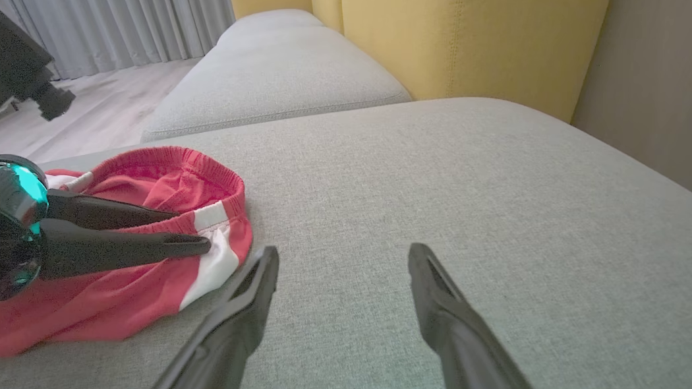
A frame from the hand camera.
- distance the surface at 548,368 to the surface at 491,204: 130 millimeters.
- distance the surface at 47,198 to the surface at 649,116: 789 millimeters.
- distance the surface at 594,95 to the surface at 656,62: 121 millimeters.
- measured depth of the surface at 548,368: 155 millimeters.
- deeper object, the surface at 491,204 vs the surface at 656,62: The surface at 656,62.
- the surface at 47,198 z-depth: 189 millimeters.
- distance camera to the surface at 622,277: 197 millimeters.
